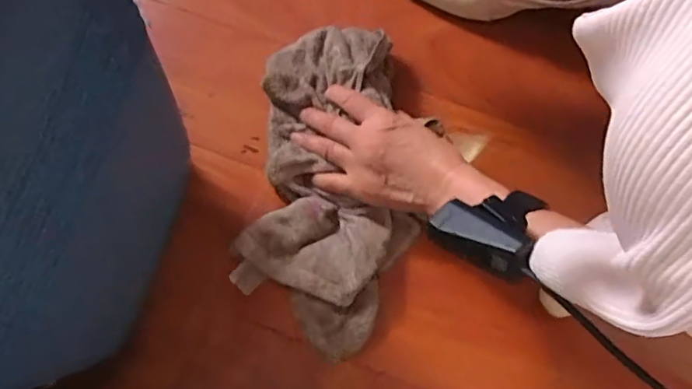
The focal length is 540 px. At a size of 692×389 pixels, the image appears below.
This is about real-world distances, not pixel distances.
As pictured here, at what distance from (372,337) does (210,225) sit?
0.576ft

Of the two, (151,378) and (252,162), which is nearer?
(151,378)

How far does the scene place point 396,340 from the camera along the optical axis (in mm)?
467

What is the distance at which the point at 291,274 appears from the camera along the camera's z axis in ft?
1.563

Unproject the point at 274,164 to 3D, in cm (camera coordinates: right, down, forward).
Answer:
(-6.3, -2.6, 47.6)

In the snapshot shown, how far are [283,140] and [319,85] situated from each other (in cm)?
6.1

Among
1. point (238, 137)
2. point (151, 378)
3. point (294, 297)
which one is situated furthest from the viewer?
point (238, 137)

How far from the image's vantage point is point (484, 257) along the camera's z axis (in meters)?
0.357

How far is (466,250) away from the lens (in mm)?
364

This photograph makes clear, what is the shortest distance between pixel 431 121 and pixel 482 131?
0.052 metres

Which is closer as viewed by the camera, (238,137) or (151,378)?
(151,378)

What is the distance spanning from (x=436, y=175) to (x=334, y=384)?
0.634 feet

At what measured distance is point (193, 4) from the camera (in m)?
0.556

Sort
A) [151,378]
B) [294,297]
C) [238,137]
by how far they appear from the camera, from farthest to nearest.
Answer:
1. [238,137]
2. [294,297]
3. [151,378]

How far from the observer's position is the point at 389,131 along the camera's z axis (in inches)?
17.72

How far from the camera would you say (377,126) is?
45.3cm

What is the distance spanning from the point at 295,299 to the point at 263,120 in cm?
17.8

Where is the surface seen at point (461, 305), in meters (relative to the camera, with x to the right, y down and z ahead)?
(0.102, 0.098, 0.476)

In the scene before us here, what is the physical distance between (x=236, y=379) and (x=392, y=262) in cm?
16.5

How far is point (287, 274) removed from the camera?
1.565 feet

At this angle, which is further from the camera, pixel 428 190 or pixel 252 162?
pixel 252 162

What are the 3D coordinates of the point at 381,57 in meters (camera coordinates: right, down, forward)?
(0.032, -0.126, 0.494)

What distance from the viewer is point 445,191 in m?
0.433
